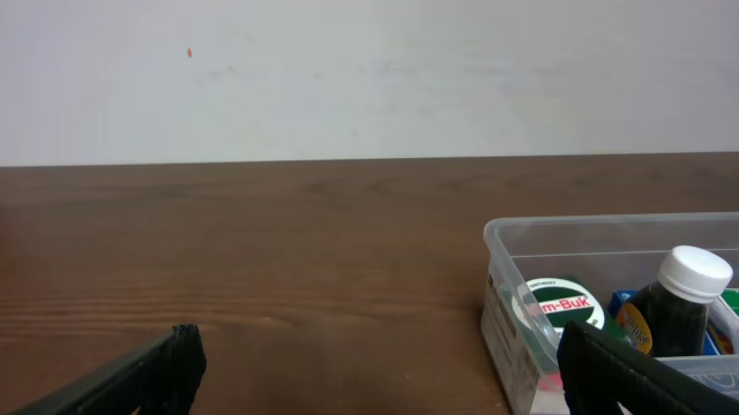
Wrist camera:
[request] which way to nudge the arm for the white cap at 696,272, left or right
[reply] Right
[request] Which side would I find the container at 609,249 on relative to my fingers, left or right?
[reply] Right
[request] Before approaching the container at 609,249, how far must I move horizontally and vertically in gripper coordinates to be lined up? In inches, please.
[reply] 7.4 in to the right, 3.5 in down
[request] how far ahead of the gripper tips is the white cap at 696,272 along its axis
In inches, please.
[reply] 3.9 in
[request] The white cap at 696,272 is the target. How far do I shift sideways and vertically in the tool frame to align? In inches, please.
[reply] 7.1 in to the right, 2.0 in down
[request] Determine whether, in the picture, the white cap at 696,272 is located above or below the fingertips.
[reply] Above
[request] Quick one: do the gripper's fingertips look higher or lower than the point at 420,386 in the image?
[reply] Higher
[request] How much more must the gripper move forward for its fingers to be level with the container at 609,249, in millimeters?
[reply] 182 mm
